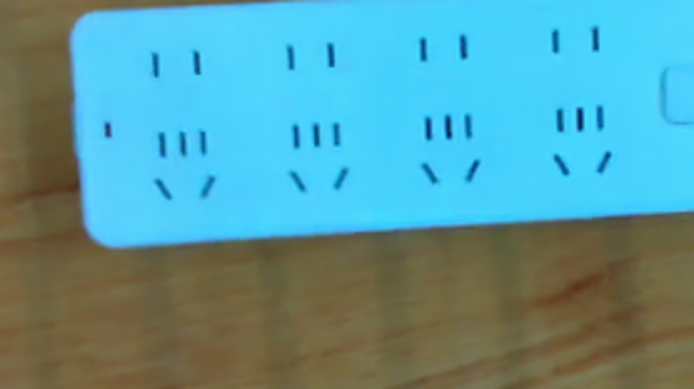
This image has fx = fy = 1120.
1. The surface at (230, 312) — depth? Answer in millimetres.
395 millimeters
2. I want to know how far the surface at (68, 200) is from the camera. Answer in millimetres.
399 millimeters
3. Estimate the distance between the camera and the surface at (393, 307). Answer in millimetres.
387 millimeters
4. what depth is the surface at (478, 332) at
Answer in millimetres.
384 millimeters
5. What's the distance from my viewpoint to the surface at (218, 108)? Answer in millimetres.
361 millimeters
6. From where this photo was taken, how far away is the surface at (76, 115)? Answer in millimetres.
368 millimeters
7. For this image, determine the depth of the surface at (290, 365). Answer in millimetres.
393 millimeters
